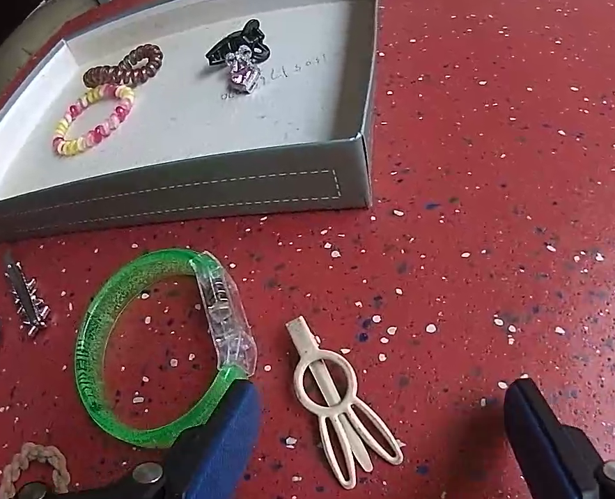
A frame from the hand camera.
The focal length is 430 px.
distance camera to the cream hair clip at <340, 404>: 4.8 inches.
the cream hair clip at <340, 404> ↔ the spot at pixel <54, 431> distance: 4.9 inches.
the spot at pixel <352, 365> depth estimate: 5.3 inches.
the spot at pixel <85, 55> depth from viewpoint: 13.2 inches.
